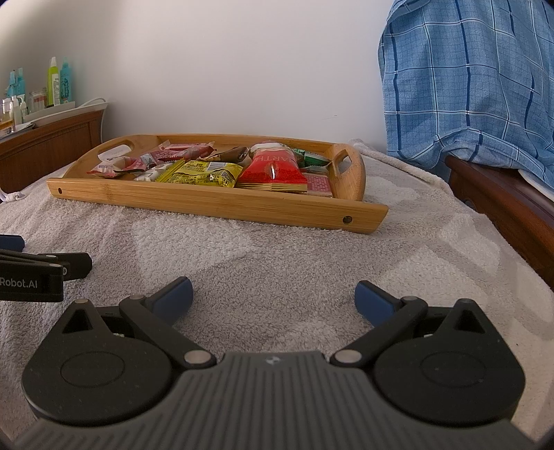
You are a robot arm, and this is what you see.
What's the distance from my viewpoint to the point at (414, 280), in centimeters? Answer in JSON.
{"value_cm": 16}
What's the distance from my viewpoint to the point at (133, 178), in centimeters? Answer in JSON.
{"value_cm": 24}
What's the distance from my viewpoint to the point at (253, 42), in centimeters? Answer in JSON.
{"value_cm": 55}
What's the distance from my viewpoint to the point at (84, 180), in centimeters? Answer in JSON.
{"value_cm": 22}
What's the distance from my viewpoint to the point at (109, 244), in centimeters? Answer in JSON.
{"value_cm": 18}
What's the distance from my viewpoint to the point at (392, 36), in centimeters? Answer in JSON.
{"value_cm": 46}
